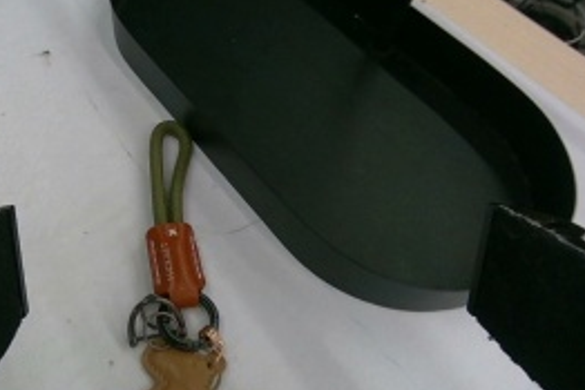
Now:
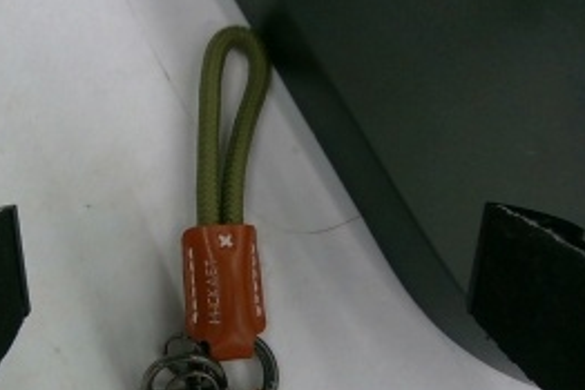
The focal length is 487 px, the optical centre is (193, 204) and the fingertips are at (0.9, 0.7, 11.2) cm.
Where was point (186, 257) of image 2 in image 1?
[149, 247]
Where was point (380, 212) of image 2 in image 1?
[272, 214]
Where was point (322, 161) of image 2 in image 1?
[231, 190]
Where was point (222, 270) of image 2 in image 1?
[172, 249]
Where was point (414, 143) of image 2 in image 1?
[288, 174]
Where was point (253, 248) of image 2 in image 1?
[191, 238]
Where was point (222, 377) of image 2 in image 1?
[180, 318]
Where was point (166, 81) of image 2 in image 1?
[129, 157]
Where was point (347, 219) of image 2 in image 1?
[252, 222]
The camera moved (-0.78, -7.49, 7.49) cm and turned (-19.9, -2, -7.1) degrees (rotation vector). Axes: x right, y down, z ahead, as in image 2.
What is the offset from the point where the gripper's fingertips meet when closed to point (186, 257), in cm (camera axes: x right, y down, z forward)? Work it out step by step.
Same point in image 1: (149, 247)
Lens distortion: small
With the camera's turn undone = (149, 247) rotated by (19.9, 2, 7.1) degrees = (171, 70)
Shift in y = 70 - 257 = -187 px
Pixels from centre = 70 - 204 = -134 px
Depth = (focal length × move down - pixels from centre × move ahead) / shift = (487 × (-7.49) - (-134) × 7.49) / (-187) = (-3647.63 - (-1003.66)) / (-187) = -2643.97 / (-187) = 14.1 cm
Right of the camera = (x - centre x) × depth / focal length = (186 - 193) × 14.1 / 487 = -0.2 cm
Down from the camera = (y - centre y) × depth / focal length = (257 - 204) × 14.1 / 487 = 1.5 cm
Offset = (right, down, depth) - fingertips = (-0.2, 1.5, 14.1) - (0.9, 0.7, 11.2) = (-1.1, 0.8, 2.9) cm
Is that point where the fingertips would close? no
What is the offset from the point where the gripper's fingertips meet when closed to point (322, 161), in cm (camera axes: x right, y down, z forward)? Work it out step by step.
Same point in image 1: (231, 190)
Lens distortion: small
With the camera's turn undone = (231, 190) rotated by (19.9, 2, 7.1) degrees = (264, 18)
Shift in y = 18 - 161 = -143 px
Pixels from centre = 18 - 204 = -186 px
Depth = (focal length × move down - pixels from centre × move ahead) / shift = (487 × (-7.49) - (-186) × 7.49) / (-143) = (-3647.63 - (-1393.14)) / (-143) = -2254.49 / (-143) = 15.8 cm
Right of the camera = (x - centre x) × depth / focal length = (322 - 193) × 15.8 / 487 = 4.2 cm
Down from the camera = (y - centre y) × depth / focal length = (161 - 204) × 15.8 / 487 = -1.4 cm
Offset = (right, down, depth) - fingertips = (4.2, -1.4, 15.8) - (0.9, 0.7, 11.2) = (3.3, -2.1, 4.6) cm
Is that point where the fingertips would close? no
